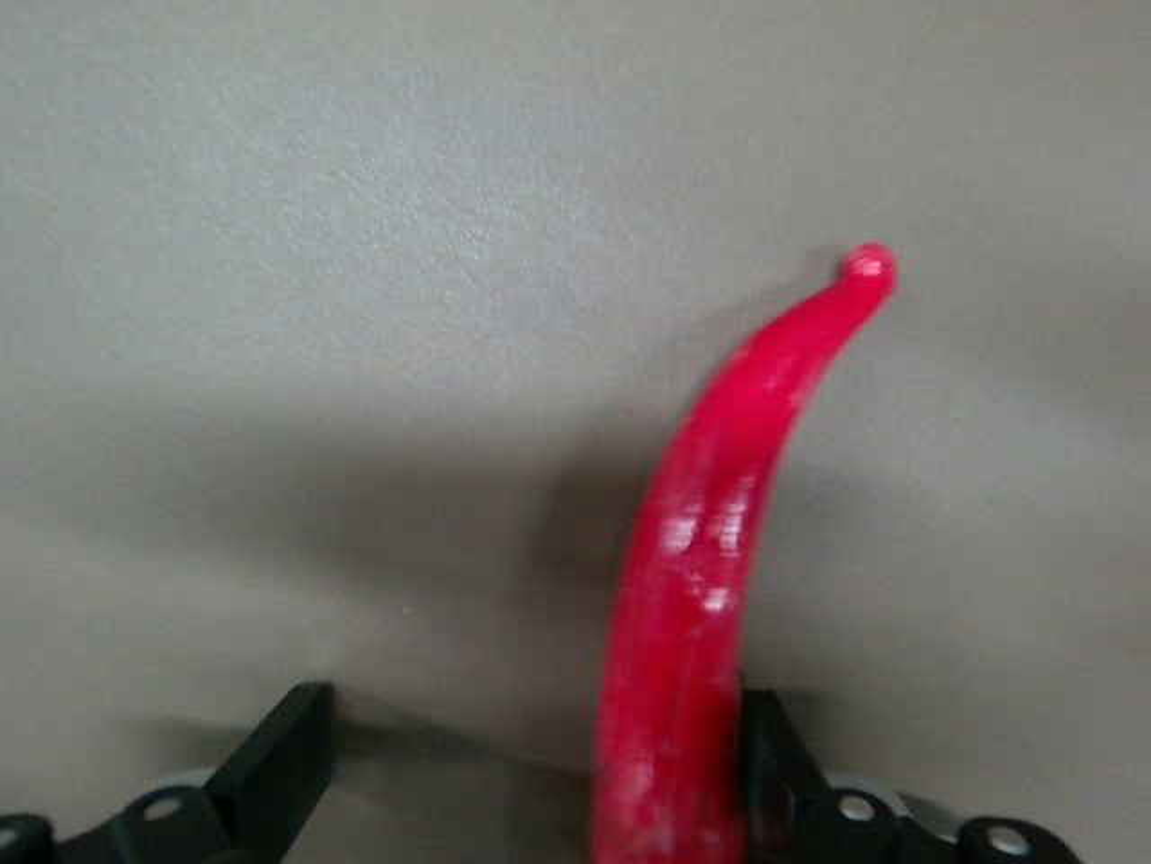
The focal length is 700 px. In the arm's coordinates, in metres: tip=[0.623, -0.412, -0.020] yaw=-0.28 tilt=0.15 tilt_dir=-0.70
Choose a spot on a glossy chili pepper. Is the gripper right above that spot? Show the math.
Glossy chili pepper: pixel (666, 801)
Going straight down, the gripper lands at: (537, 703)
Gap right in the image ≈ 0.021 m
Gap up in the image ≈ 0.000 m
Image right, in the arm's axes = (cos(yaw), sin(yaw)) = (cos(-0.28), sin(-0.28)) = (0.961, -0.276)
Image up, in the arm's axes = (-sin(yaw), cos(yaw)) = (0.276, 0.961)
Move = gap right * image right + gap up * image up = 0.021 * (0.961, -0.276) + 0.000 * (0.276, 0.961) = (0.020, -0.006) m
New position = tip + move = (0.623, -0.412) + (0.020, -0.006) = (0.643, -0.418) m
Distance to move = sqrt(0.020^2 + (-0.006)^2) = 0.021 m
Lined up (within 0.02 m)? 0.021 >= 0.02, so no
